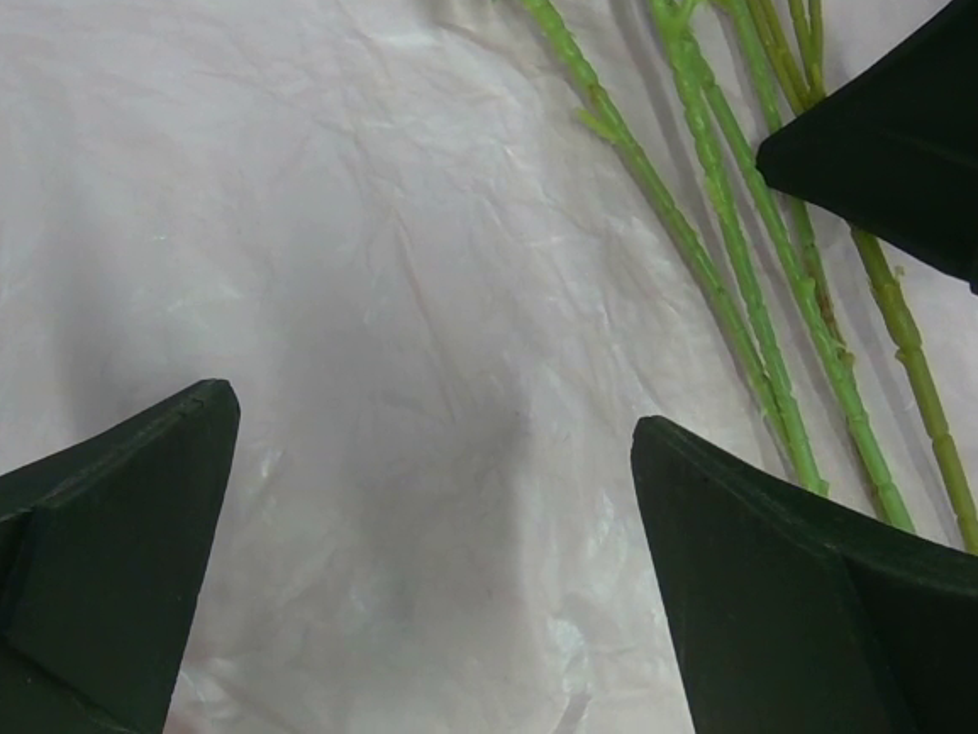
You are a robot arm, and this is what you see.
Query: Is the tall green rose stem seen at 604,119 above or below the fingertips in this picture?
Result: above
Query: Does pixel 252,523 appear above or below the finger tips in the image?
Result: below
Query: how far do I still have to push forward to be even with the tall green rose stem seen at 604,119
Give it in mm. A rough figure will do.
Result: 102 millimetres
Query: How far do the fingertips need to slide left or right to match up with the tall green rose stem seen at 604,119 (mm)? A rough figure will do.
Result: right 50 millimetres
